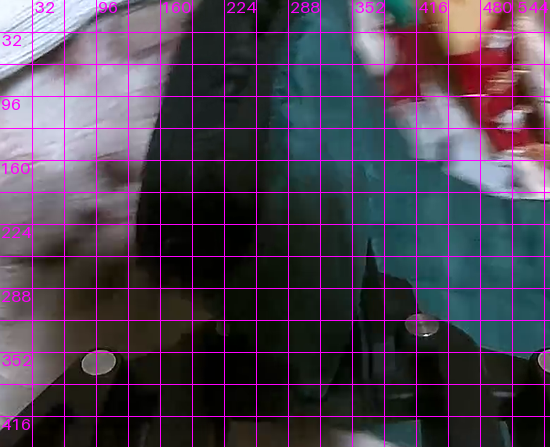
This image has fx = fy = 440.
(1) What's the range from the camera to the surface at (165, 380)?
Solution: About 0.074 m
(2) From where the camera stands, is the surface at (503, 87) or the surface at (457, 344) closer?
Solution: The surface at (457, 344)
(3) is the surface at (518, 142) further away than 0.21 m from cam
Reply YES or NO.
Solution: YES
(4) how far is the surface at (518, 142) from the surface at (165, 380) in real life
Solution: About 0.431 m
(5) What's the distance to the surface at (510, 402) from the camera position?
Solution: About 0.068 m
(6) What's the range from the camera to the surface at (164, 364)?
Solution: About 0.079 m
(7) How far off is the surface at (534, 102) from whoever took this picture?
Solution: About 0.369 m
